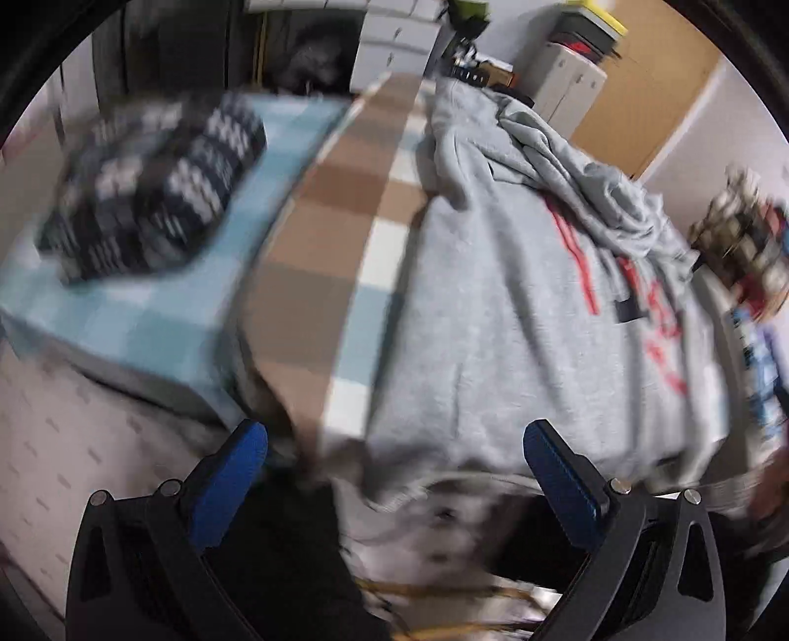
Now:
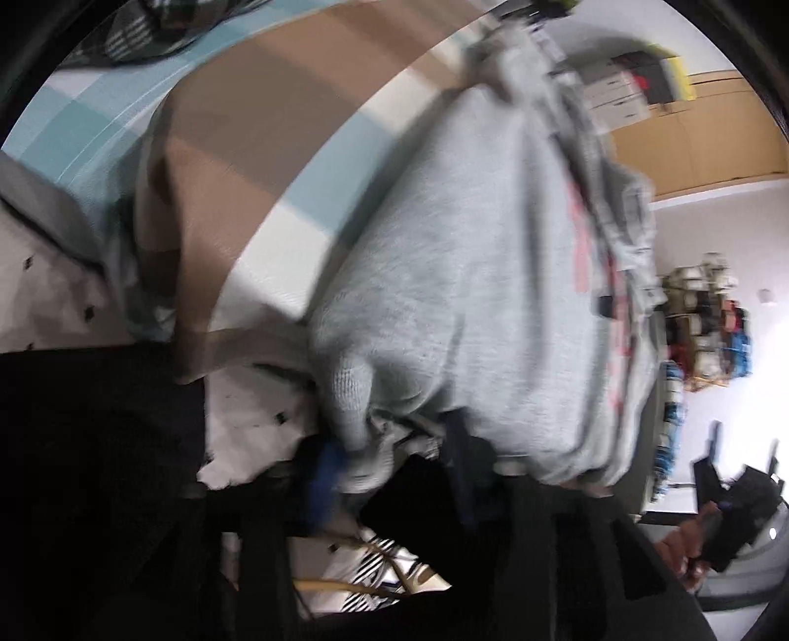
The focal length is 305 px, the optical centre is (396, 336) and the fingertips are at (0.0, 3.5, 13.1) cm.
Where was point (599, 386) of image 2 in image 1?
[638, 387]
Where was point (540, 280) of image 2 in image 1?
[536, 338]
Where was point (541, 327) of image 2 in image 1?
[548, 375]
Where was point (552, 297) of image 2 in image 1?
[552, 344]
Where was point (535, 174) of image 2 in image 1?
[509, 245]
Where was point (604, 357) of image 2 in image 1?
[638, 359]
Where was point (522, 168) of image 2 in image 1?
[496, 243]
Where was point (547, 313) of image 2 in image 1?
[550, 361]
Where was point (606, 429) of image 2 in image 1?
[671, 415]
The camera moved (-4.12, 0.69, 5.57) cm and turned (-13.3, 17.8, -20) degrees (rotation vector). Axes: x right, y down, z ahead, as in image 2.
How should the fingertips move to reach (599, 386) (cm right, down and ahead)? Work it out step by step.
Same point in image 1: (638, 387)
Lens distortion: too large to triangulate
Depth by eye: about 19.7 cm
Right of the camera: about 15.8 cm
Down from the camera: about 3.9 cm
From the fingertips = (right, down, depth) - fingertips = (15.8, 3.9, 19.7) - (0.0, 3.5, 13.1) = (15.8, 0.4, 6.6) cm
Would the fingertips close on that exact spot? no
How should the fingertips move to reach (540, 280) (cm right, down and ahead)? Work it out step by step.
Same point in image 1: (536, 338)
Lens distortion: small
With the camera's turn undone = (536, 338) rotated by (13.3, -17.8, 20) degrees = (438, 299)
Shift in x = 438 - 540 = -102 px
Pixels from centre = 438 - 396 = 42 px
Depth = (focal length * move right - pixels from centre * move ahead) / shift = (305 * (-4.12) - 42 * 5.57) / (-102) = (-1256.6 - 233.94) / (-102) = -1490.54 / (-102) = 14.6 cm
Right of the camera: about 7.6 cm
Down from the camera: about -3.0 cm
From the fingertips = (right, down, depth) - fingertips = (7.6, -3.0, 14.6) - (0.0, 3.5, 13.1) = (7.6, -6.5, 1.5) cm
Would the fingertips close on that exact spot? no
